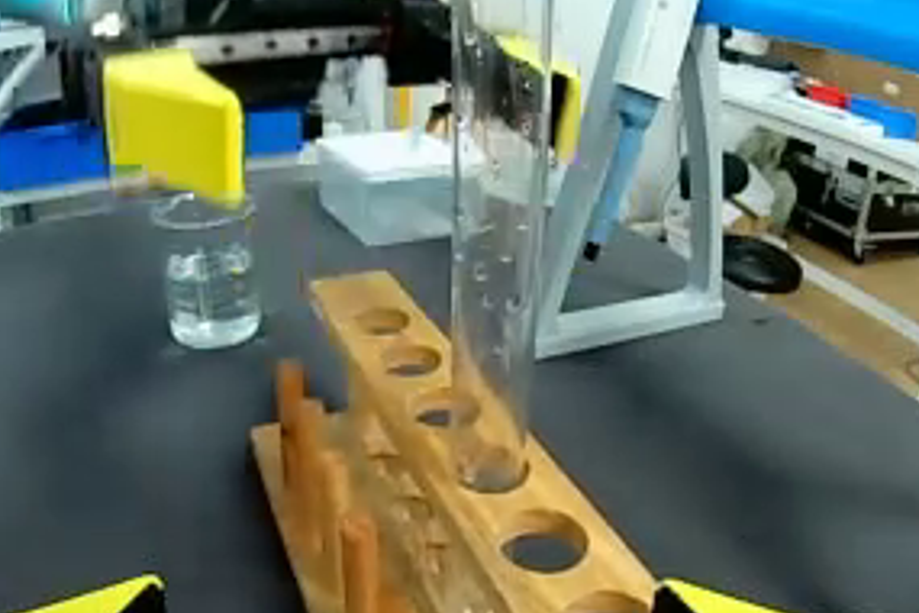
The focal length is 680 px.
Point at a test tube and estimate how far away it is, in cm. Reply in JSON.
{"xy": [504, 8], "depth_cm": 11.3}
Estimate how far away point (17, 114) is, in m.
1.774
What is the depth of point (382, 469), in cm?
27.6
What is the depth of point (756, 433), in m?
0.333
